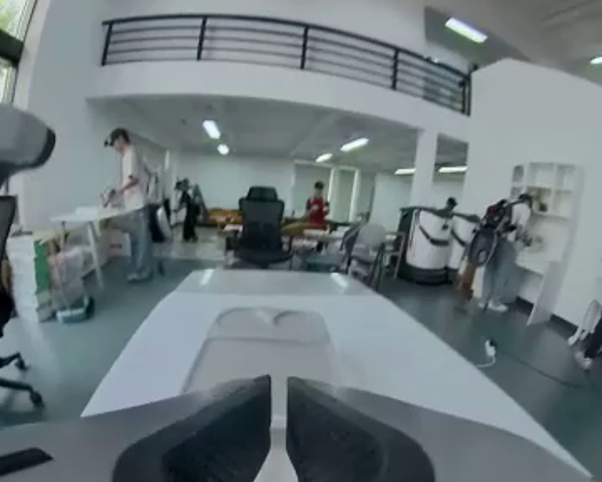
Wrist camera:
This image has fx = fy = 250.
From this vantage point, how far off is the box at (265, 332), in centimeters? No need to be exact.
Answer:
approximately 42 centimeters
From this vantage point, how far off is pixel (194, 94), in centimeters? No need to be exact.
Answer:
approximately 324 centimeters
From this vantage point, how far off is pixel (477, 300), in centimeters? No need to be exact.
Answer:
approximately 300 centimeters
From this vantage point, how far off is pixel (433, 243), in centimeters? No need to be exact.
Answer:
approximately 345 centimeters
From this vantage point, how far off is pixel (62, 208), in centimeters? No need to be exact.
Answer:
approximately 269 centimeters
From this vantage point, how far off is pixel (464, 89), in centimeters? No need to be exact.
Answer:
approximately 414 centimeters
